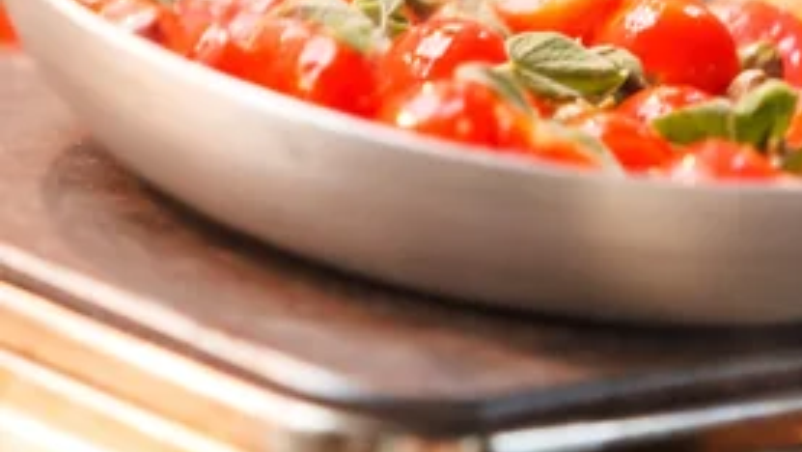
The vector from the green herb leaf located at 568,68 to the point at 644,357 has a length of 7.5 cm.
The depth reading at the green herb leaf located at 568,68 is 70.9 cm.
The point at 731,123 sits 68.3 cm from the camera.
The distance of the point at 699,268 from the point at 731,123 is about 4.9 cm.
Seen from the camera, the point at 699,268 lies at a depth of 64.0 cm.
